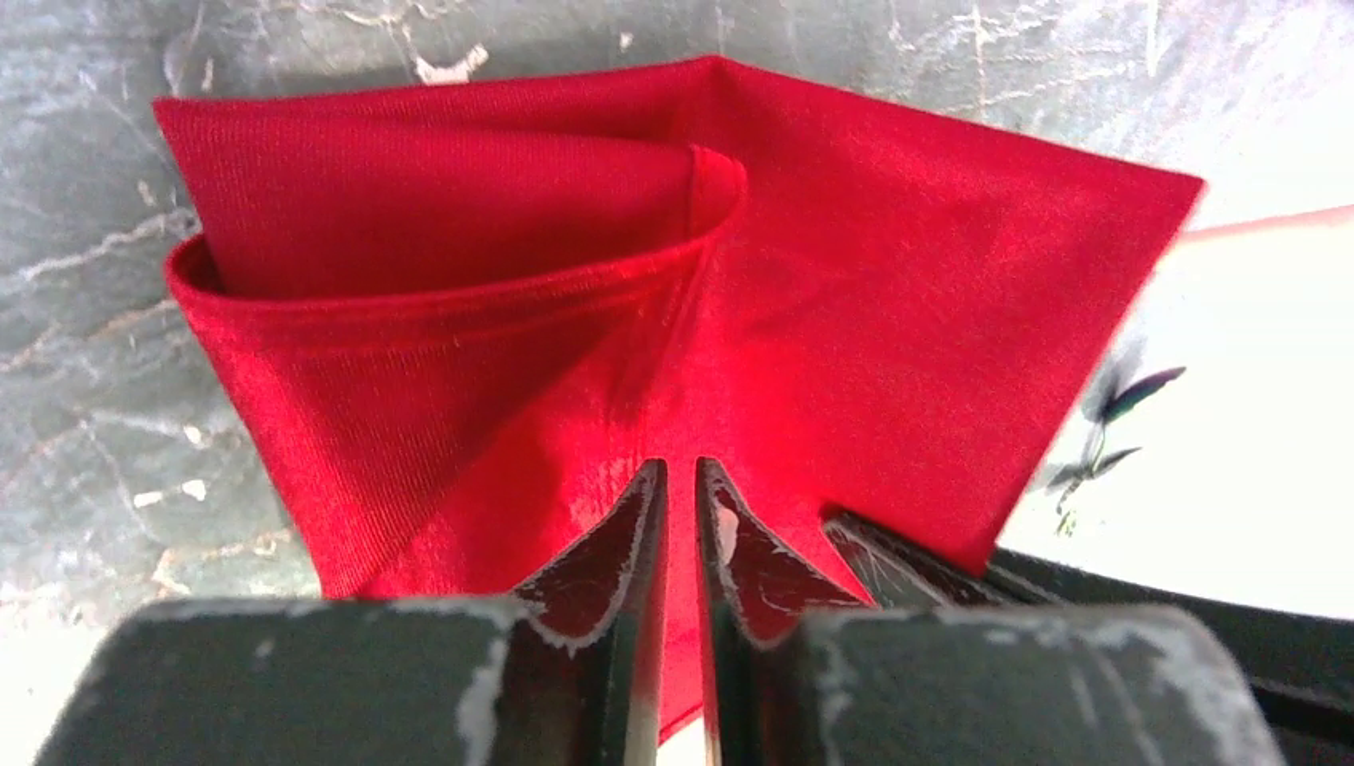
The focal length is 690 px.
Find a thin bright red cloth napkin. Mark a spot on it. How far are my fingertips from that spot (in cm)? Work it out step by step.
Where the fingertips would meet: pixel (678, 471), depth ≈ 14.9 cm
Thin bright red cloth napkin: pixel (529, 283), depth ≈ 11.2 cm
Ahead = object depth − fingertip depth = 11.2 − 14.9 = -3.7 cm
Right of the fingertips ≈ -2.4 cm
Down from the fingertips ≈ -3.5 cm
Total distance = √(ahead² + right² + down²) = √((-3.7)² + (-2.4)² + (-3.5)²) = 5.6 cm
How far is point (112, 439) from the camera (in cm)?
9.7
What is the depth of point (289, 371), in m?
0.097
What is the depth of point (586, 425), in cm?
14.0
